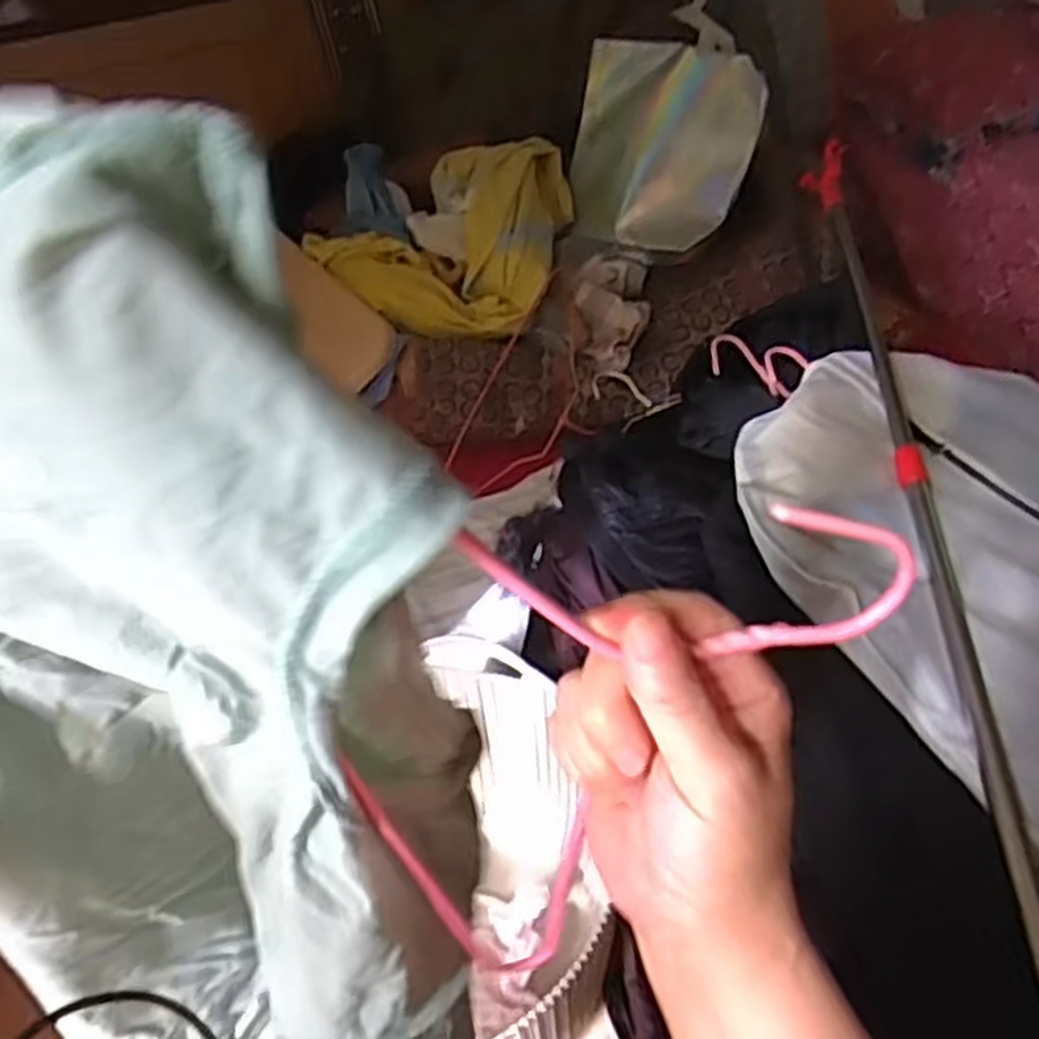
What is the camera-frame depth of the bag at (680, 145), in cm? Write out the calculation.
Edges: (670, 41), (671, 253)
True size parallel to the image plane ≈ 34.2 cm
Apparent size = √((671 − 670)² + (253 − 41)²) = 212 px
Focal length ≈ 910 px
Distance from the camera = focal length × true size ÷ apparent size = 910 × 34.2 ÷ 212 = 146.8 cm
